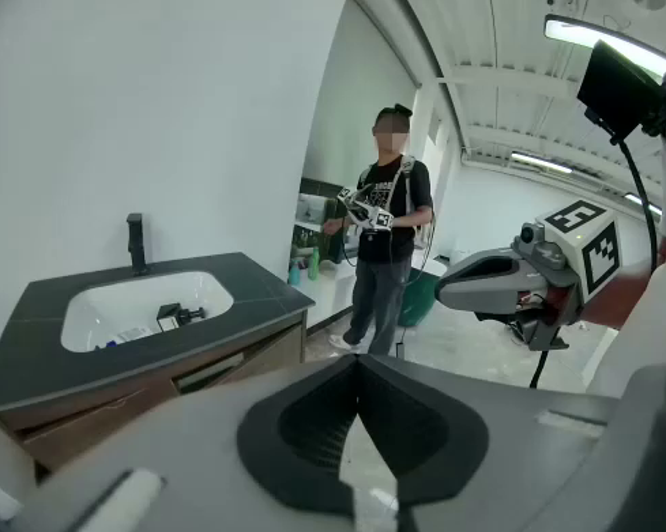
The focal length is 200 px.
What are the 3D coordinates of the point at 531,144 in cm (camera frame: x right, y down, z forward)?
(286.1, -178.3, 190.2)

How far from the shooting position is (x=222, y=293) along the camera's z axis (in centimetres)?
57.0

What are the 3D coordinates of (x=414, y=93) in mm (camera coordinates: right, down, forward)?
(812, -1828, 1647)

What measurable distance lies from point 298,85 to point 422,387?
1070 mm

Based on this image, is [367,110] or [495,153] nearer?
[367,110]

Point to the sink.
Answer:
(146, 308)

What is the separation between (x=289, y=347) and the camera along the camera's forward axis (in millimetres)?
582

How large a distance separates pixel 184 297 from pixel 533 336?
83.0 centimetres

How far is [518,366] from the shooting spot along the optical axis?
1355mm

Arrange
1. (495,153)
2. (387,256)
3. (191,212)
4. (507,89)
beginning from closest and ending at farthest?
(191,212), (387,256), (507,89), (495,153)

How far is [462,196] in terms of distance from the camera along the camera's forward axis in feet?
10.50

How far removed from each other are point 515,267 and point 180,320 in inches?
29.31

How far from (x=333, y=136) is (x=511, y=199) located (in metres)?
3.41

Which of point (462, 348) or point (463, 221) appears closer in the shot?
point (462, 348)

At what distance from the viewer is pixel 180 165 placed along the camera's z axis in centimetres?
56.8

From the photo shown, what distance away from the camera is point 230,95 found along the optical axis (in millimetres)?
571

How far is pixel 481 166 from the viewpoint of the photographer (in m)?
2.92

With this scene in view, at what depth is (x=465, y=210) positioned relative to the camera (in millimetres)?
3193
